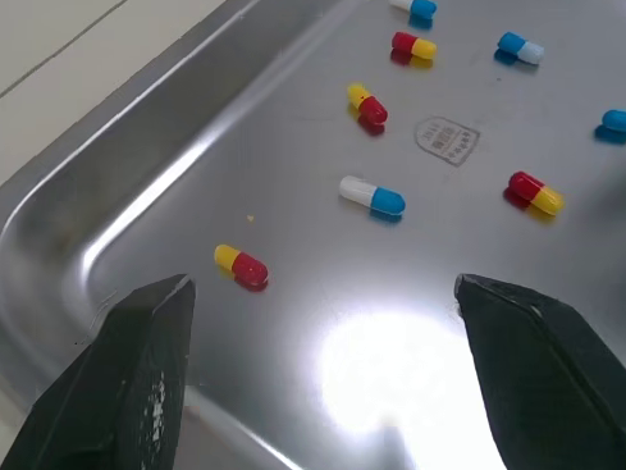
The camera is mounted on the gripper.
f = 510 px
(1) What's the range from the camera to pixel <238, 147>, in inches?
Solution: Approx. 7.5 in.
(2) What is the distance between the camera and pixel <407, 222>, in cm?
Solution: Approx. 17.3 cm.
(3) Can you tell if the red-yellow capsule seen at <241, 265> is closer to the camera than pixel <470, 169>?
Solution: Yes.
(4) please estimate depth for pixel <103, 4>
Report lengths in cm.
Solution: Approx. 24.7 cm.
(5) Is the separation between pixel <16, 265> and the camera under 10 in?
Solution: Yes.
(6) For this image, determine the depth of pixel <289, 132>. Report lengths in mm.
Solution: Approx. 196 mm.
